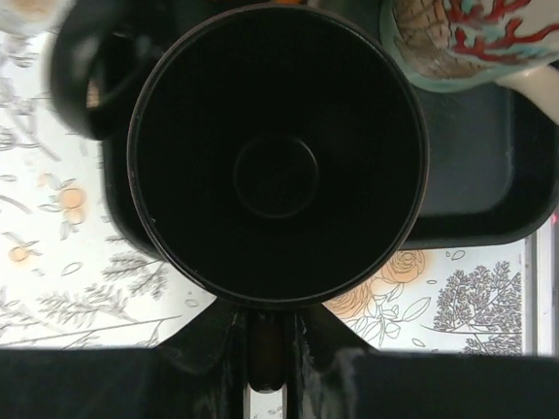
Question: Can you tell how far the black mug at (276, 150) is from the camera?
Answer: 129 mm

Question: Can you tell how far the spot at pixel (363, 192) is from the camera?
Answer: 110 mm

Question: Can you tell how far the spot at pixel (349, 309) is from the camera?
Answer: 244 mm

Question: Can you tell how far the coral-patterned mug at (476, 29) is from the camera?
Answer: 158 mm

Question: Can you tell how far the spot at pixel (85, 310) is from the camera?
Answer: 230 mm

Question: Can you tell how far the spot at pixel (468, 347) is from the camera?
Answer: 252 mm

